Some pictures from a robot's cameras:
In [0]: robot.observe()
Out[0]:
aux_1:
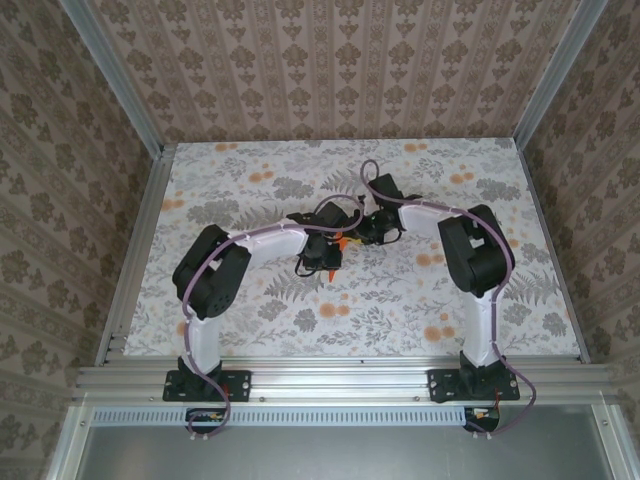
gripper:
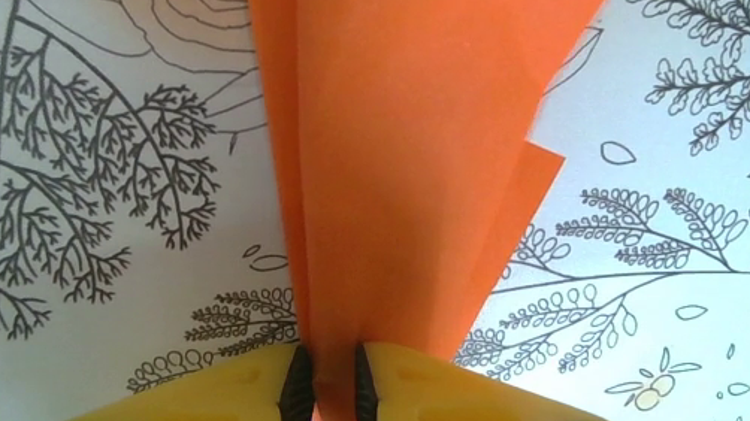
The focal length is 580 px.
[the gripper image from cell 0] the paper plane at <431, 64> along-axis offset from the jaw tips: 0.4 inches
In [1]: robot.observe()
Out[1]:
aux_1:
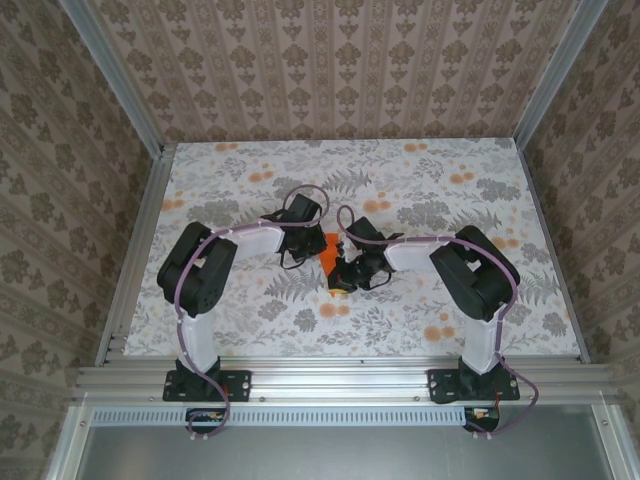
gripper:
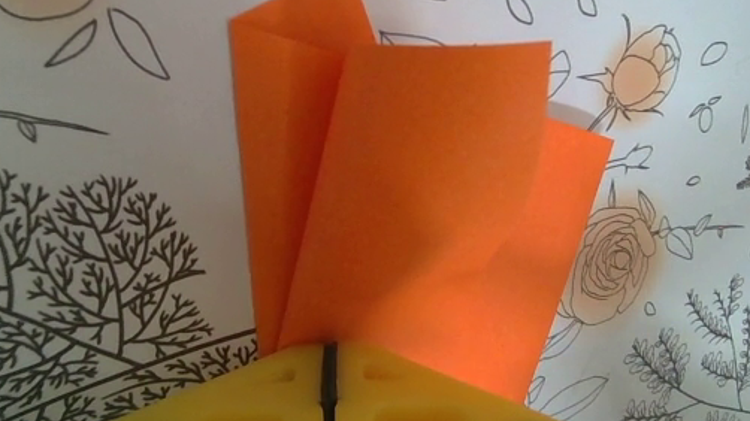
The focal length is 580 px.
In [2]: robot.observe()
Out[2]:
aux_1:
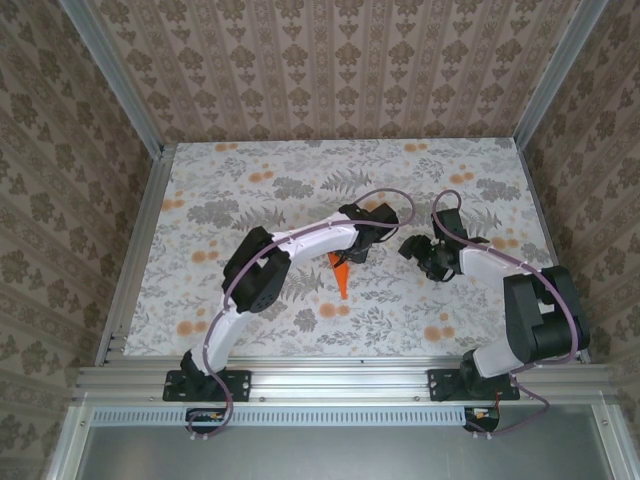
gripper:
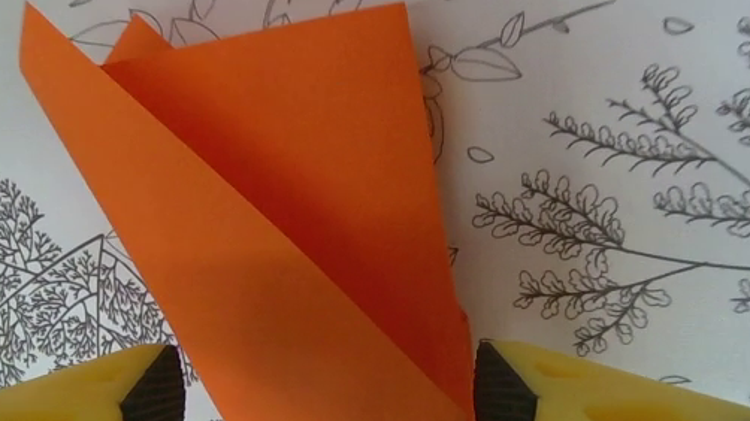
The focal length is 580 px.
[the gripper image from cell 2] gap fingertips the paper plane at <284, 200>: 1.3 inches
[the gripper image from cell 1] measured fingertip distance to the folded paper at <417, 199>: 1.2 inches
